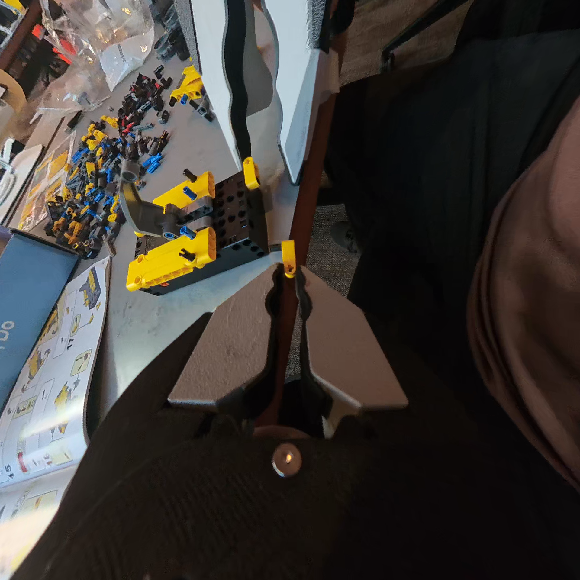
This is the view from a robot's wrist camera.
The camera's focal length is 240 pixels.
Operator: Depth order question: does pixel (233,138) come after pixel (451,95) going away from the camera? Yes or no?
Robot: no
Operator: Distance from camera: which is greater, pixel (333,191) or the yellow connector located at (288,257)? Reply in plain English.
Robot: Of pixel (333,191) and the yellow connector located at (288,257), the more distant from the viewpoint is pixel (333,191).
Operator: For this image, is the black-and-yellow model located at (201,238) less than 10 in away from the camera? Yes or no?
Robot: yes
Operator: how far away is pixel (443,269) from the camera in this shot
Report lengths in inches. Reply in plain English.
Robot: Pixel (443,269) appears at a camera distance of 8.8 in.
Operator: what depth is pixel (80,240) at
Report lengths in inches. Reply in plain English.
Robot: Pixel (80,240) appears at a camera distance of 11.2 in.
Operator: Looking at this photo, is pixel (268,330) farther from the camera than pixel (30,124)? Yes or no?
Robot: no
